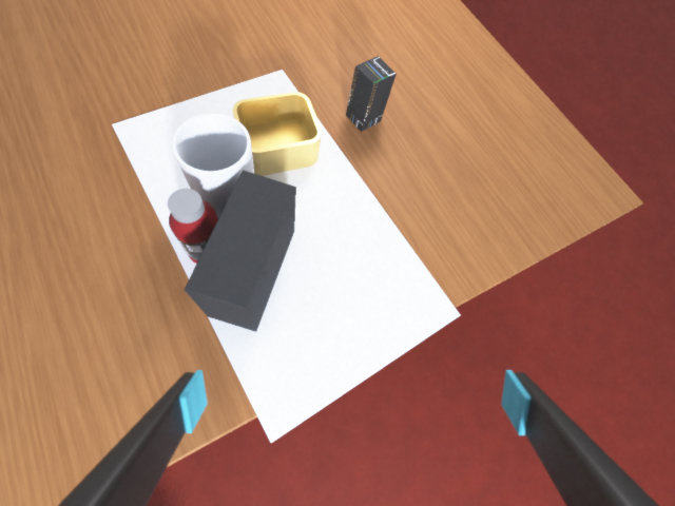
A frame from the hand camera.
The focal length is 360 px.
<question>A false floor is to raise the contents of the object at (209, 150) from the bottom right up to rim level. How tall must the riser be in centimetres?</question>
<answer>about 9.8 cm</answer>
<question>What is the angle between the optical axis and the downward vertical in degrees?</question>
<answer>about 24 deg</answer>
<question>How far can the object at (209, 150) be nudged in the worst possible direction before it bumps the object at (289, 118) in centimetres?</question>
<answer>about 1.0 cm</answer>
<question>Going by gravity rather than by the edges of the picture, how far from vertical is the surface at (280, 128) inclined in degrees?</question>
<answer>about 90 deg</answer>
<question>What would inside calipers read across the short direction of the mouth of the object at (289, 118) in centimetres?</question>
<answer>about 7.6 cm</answer>
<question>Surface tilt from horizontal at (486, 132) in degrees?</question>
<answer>about 0 deg</answer>
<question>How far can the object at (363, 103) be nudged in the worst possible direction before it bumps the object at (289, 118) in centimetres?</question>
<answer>about 6.2 cm</answer>
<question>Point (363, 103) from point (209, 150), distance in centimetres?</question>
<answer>about 21.3 cm</answer>
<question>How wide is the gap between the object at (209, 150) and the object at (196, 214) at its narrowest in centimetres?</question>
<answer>about 1.1 cm</answer>
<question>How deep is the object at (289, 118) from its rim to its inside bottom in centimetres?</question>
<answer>about 4.3 cm</answer>
